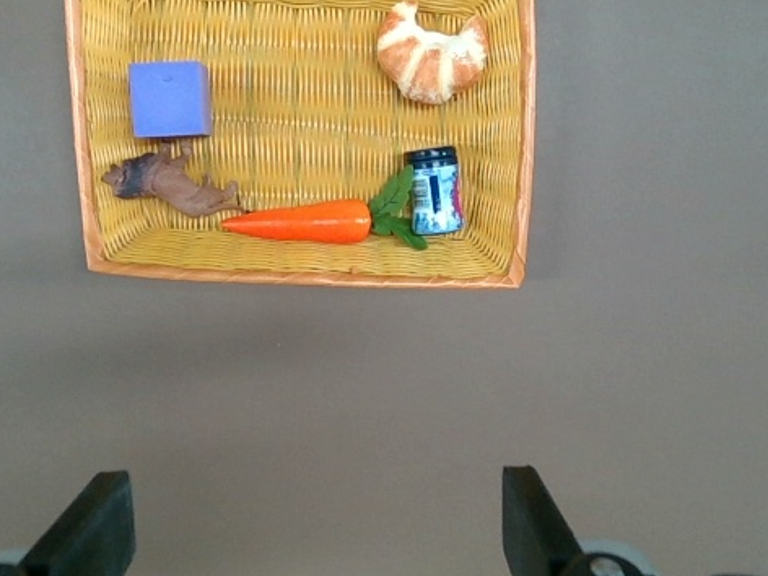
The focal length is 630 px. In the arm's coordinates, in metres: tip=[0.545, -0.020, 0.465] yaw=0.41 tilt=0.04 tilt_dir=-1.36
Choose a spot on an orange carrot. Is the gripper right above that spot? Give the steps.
Orange carrot: at (342, 220)
Spot straight below the gripper: (348, 241)
Gap right in the image ≈ -0.006 m
Gap up in the image ≈ 0.021 m
Image right, in the arm's axes = (cos(yaw), sin(yaw)) = (cos(0.41), sin(0.41)) = (0.917, 0.399)
Image up, in the arm's axes = (-sin(yaw), cos(yaw)) = (-0.399, 0.917)
Move = gap right * image right + gap up * image up = -0.006 * (0.917, 0.399) + 0.021 * (-0.399, 0.917) = (-0.014, 0.017) m
New position = tip + move = (0.545, -0.020) + (-0.014, 0.017) = (0.531, -0.003) m
Length of the move = sqrt((-0.014)^2 + 0.017^2) = 0.022 m
Lined up (within 0.02 m)? 0.022 >= 0.02, so no
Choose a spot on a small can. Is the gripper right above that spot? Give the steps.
Small can: at (435, 165)
Spot straight below the gripper: (348, 241)
Gap right in the image ≈ 0.079 m
Gap up in the image ≈ 0.071 m
Image right, in the arm's axes = (cos(yaw), sin(yaw)) = (cos(0.41), sin(0.41)) = (0.917, 0.399)
Image up, in the arm's axes = (-sin(yaw), cos(yaw)) = (-0.399, 0.917)
Move = gap right * image right + gap up * image up = 0.079 * (0.917, 0.399) + 0.071 * (-0.399, 0.917) = (0.044, 0.097) m
New position = tip + move = (0.545, -0.020) + (0.044, 0.097) = (0.589, 0.077) m
Length of the move = sqrt(0.044^2 + 0.097^2) = 0.107 m
Lined up (within 0.02 m)? 0.107 >= 0.02, so no
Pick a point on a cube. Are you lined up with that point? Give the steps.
Cube: at (168, 90)
Spot straight below the gripper: (348, 241)
Gap right in the image ≈ -0.152 m
Gap up in the image ≈ 0.137 m
Image right, in the arm's axes = (cos(yaw), sin(yaw)) = (cos(0.41), sin(0.41)) = (0.917, 0.399)
Image up, in the arm's axes = (-sin(yaw), cos(yaw)) = (-0.399, 0.917)
Move = gap right * image right + gap up * image up = -0.152 * (0.917, 0.399) + 0.137 * (-0.399, 0.917) = (-0.194, 0.065) m
New position = tip + move = (0.545, -0.020) + (-0.194, 0.065) = (0.351, 0.045) m
Length of the move = sqrt((-0.194)^2 + 0.065^2) = 0.205 m
Lined up (within 0.02 m)? 0.205 >= 0.02, so no
